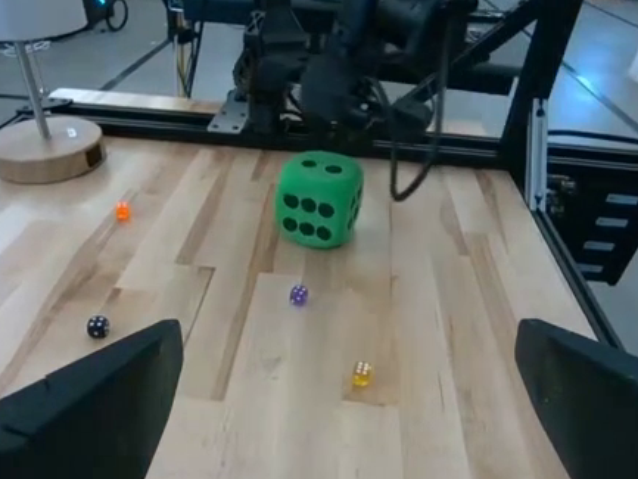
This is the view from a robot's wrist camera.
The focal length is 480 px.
Between pixel column 631, row 28 and pixel column 429, row 204, which is nearer the lens? Answer in a sentence.

Pretty sure it's pixel column 429, row 204.

From the camera's point of view, is pixel column 376, row 375 more than 0.69 m away?

No

camera distance: pixel column 612, row 34 less than pixel column 572, row 96?

No

which is nearer, pixel column 100, row 177 or pixel column 136, row 72
Tell me briefly.

Closer: pixel column 100, row 177

Determine the distance from pixel column 612, row 34 to pixel column 136, row 72. Use metres. Tell me briefly.

Straight line: 4.99 m.

How far would I have to move to get from pixel column 100, row 177 to pixel column 631, row 28 in a straight line (metres)? Answer in a sentence.

That's roughly 6.36 m.

